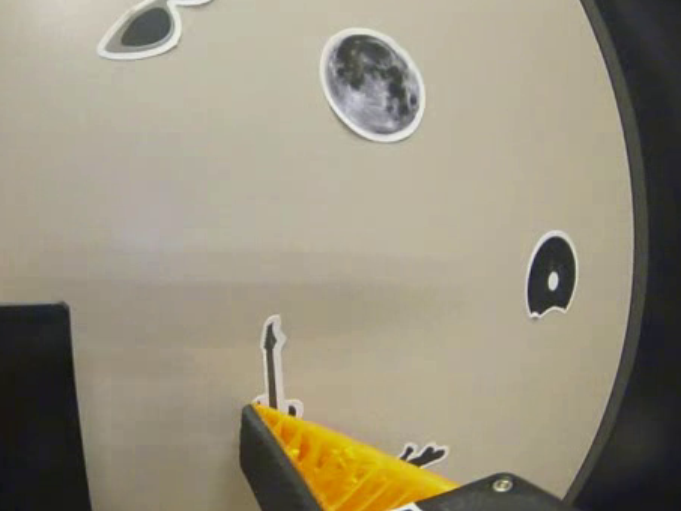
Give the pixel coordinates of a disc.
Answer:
(550, 274)

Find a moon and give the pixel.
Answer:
(373,84)

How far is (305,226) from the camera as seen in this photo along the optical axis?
0.165 meters

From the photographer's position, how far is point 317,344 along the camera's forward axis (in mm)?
171

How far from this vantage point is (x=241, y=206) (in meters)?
0.153

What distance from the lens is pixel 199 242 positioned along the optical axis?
0.148 metres

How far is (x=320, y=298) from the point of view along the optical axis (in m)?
0.169

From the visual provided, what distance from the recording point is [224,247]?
0.152 m

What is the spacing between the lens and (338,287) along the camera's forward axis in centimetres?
17.2
